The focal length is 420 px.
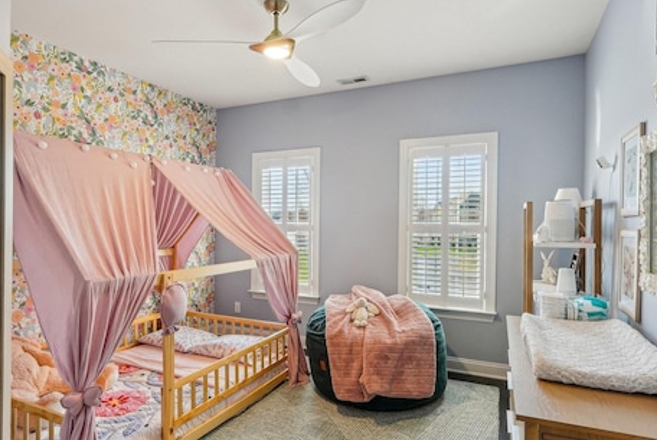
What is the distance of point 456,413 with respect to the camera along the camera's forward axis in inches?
122

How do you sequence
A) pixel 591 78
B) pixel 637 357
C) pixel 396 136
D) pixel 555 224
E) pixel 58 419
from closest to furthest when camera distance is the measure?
pixel 637 357 < pixel 58 419 < pixel 555 224 < pixel 591 78 < pixel 396 136

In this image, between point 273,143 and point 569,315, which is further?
point 273,143

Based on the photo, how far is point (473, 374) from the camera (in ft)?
12.6

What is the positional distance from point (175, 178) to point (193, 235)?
3.78ft

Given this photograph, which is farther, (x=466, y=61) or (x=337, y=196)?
(x=337, y=196)

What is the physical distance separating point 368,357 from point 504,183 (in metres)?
1.93

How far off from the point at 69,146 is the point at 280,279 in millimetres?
1854

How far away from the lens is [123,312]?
2020 mm

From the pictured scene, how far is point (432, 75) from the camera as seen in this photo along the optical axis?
395cm

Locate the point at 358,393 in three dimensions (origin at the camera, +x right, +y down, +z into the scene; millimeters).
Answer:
(209, 1272, 3092)

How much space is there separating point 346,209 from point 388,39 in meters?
1.75

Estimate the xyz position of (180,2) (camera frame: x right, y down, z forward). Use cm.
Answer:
(-90, -132, 251)

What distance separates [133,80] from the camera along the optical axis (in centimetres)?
385

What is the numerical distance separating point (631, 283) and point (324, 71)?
277 cm

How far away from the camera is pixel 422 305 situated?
151 inches

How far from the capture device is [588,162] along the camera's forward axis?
3.29 meters

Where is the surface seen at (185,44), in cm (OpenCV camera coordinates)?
(-108, -132, 310)

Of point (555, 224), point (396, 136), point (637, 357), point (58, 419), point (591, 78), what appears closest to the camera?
point (637, 357)

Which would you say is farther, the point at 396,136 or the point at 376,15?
the point at 396,136

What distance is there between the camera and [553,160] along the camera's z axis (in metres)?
3.62

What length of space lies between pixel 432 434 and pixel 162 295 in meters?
1.96

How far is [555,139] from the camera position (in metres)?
3.61
